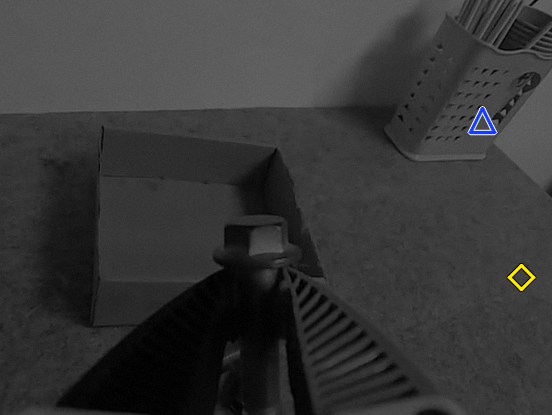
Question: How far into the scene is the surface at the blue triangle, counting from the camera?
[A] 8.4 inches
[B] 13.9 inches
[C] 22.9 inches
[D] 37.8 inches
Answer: C

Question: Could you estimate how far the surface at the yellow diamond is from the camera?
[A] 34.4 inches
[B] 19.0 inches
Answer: B

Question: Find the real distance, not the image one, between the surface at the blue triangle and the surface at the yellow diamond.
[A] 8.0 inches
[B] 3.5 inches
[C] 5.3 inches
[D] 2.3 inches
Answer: A

